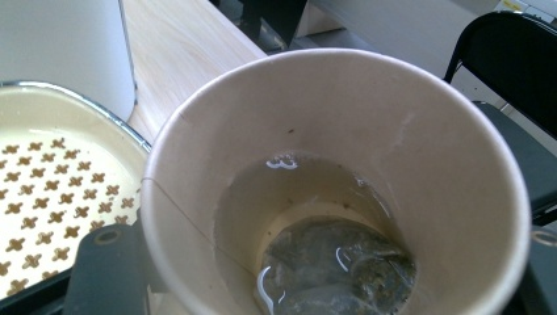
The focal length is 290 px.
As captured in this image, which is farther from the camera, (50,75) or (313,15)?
(313,15)

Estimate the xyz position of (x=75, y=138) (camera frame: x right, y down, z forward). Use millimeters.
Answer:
(-126, -12, 177)

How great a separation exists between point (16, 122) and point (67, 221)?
0.248 feet

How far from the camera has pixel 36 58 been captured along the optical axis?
0.215m

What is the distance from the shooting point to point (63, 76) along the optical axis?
0.234 m

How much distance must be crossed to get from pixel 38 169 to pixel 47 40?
0.112 meters

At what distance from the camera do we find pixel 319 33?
2.031 m

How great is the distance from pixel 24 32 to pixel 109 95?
8.2cm

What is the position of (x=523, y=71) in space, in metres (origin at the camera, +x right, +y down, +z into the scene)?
(0.541, -0.189, 0.624)

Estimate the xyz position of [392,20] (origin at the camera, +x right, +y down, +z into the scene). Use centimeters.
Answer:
(57.9, -69.5, 144.0)

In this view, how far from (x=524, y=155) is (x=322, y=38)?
1.446m

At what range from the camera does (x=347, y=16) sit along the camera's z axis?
162.6 centimetres

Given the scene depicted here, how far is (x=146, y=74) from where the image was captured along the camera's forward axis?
387 millimetres

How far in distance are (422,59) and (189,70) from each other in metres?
1.344

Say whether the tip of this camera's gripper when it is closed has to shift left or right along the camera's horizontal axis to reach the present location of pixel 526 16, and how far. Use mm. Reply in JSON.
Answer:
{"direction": "right", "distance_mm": 489}

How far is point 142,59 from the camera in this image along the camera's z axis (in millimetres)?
405

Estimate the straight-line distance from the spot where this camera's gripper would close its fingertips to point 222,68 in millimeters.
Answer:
358

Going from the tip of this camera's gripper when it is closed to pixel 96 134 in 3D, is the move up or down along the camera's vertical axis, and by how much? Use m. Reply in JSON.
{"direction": "up", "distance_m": 0.020}

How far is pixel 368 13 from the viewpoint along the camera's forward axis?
1.517 m

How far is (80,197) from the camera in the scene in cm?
15.6

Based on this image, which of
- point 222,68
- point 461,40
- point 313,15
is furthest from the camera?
point 313,15

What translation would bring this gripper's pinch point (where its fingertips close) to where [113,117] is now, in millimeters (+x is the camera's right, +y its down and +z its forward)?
(-104, -29, 52)

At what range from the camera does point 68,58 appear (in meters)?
0.228

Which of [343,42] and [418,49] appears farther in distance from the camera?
[343,42]

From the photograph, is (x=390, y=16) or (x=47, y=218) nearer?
(x=47, y=218)

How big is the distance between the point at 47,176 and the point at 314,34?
6.783 feet

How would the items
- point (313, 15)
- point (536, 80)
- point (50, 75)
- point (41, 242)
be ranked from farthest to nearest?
point (313, 15)
point (536, 80)
point (50, 75)
point (41, 242)
